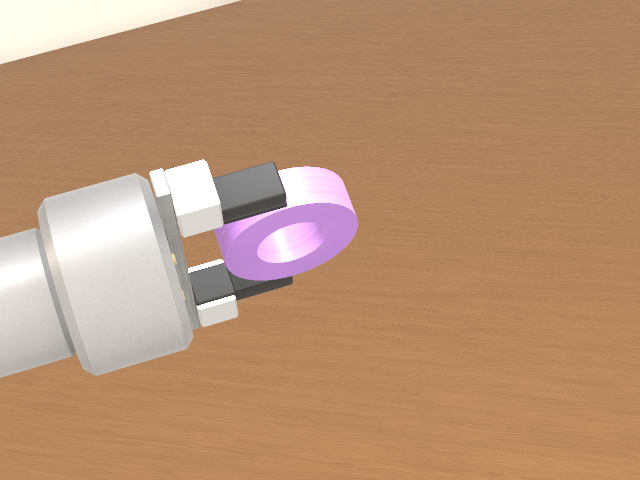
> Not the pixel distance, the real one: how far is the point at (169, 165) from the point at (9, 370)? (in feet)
8.6
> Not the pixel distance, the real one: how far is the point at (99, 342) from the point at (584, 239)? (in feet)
6.9
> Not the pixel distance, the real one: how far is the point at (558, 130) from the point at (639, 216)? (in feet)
1.5
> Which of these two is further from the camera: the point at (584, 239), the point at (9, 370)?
point at (584, 239)
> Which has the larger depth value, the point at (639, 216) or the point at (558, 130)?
point at (558, 130)
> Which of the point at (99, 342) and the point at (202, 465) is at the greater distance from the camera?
point at (202, 465)
